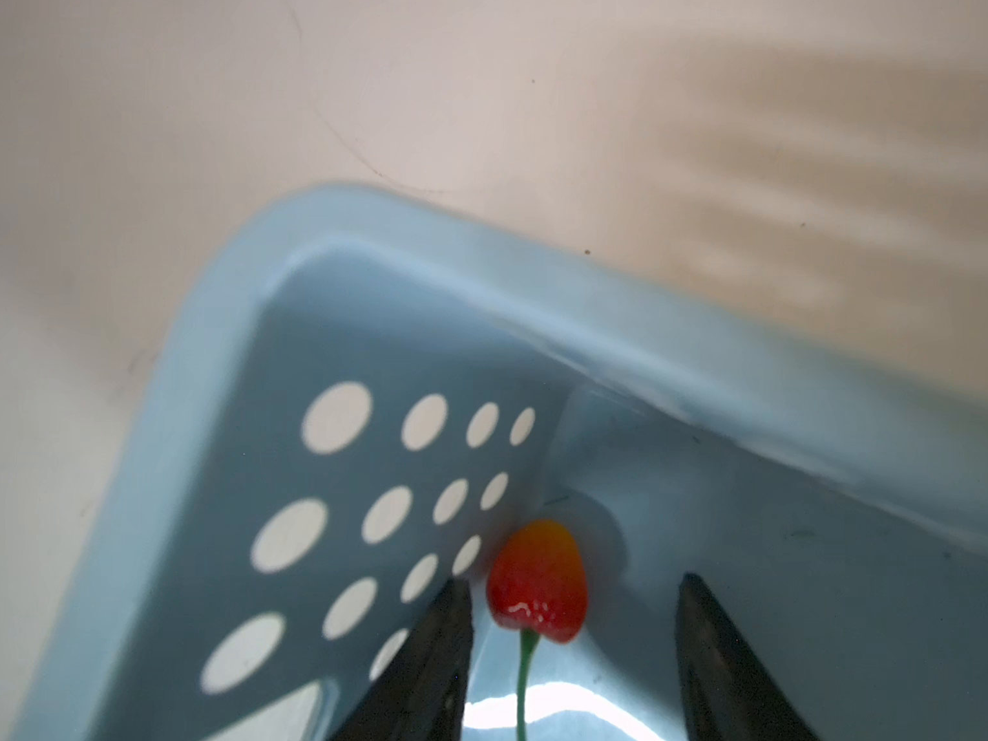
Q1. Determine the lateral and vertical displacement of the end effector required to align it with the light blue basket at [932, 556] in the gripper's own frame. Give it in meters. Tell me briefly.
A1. Jog 0.075 metres to the right and 0.016 metres up.

